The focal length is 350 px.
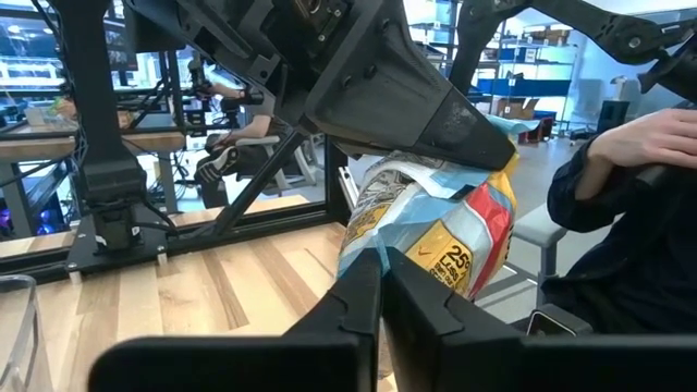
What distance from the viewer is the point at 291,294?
45.8 cm

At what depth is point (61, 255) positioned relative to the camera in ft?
1.74

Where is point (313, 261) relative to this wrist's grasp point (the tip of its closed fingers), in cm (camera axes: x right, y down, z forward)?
(-6.7, 7.6, 42.9)

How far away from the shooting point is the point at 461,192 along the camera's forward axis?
13.2 cm

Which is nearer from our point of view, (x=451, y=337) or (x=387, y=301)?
(x=451, y=337)

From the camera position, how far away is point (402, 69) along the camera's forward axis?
13.9cm

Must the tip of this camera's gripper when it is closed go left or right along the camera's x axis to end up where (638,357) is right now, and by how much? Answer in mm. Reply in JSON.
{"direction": "right", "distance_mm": 19}

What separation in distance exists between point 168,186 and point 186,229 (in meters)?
1.37

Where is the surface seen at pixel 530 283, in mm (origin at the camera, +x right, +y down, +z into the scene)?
(1024, 478, 1992)

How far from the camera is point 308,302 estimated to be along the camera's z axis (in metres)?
0.44

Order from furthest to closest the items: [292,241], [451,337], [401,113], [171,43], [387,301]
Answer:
1. [292,241]
2. [171,43]
3. [401,113]
4. [387,301]
5. [451,337]

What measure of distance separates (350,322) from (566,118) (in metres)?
5.60

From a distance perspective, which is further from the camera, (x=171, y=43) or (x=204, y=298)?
(x=204, y=298)

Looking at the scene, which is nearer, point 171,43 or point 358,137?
point 358,137

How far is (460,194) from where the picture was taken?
13.2cm

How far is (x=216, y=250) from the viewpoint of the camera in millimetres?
569

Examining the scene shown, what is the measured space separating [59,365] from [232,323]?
16.3 cm

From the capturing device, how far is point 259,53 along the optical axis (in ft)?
0.45

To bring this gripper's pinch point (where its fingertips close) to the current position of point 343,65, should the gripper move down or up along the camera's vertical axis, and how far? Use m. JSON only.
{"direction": "up", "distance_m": 0.068}

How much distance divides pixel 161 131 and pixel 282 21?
6.153ft

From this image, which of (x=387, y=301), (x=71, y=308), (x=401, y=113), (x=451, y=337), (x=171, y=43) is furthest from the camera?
(x=71, y=308)

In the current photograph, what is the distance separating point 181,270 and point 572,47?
547.6cm

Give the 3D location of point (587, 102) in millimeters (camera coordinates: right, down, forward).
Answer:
(3041, -1241, 4483)

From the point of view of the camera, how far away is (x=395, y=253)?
0.328 ft

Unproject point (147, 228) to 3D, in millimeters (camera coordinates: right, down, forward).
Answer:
(-330, 46, 569)

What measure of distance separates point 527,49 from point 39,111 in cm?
505.5

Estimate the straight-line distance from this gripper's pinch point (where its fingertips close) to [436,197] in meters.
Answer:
0.03
